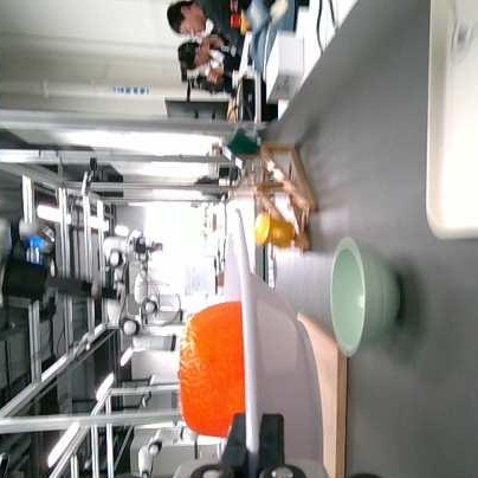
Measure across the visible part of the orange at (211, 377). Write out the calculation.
Actual size ≈ 6.0 cm
Endpoints: (211, 305), (211, 435)
Size in pixels = 435 − 305 = 130 px
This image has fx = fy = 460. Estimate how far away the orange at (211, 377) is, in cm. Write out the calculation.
Depth = focal length × actual size / size in pixels = 460 × 6.0 / 130 = 21.2 cm
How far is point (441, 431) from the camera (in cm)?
44.1
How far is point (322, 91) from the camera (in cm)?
87.3
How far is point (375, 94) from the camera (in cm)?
60.4
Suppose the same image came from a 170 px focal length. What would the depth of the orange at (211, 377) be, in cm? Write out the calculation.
Depth = focal length × actual size / size in pixels = 170 × 6.0 / 130 = 7.8 cm
